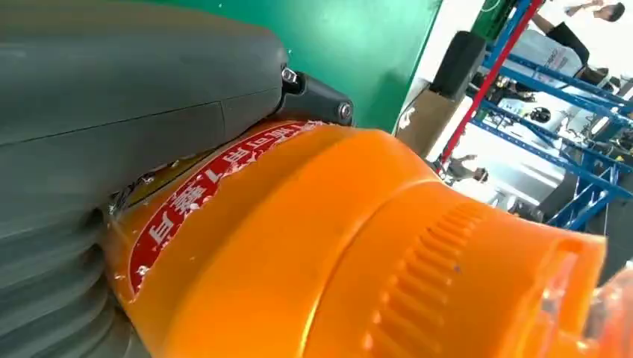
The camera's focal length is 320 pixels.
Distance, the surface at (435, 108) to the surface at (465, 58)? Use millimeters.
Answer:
Just about 215 mm.
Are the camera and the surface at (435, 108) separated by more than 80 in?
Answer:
no
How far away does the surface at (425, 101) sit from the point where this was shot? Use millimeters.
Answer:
1100 mm from the camera.
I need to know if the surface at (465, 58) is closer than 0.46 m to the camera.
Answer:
no
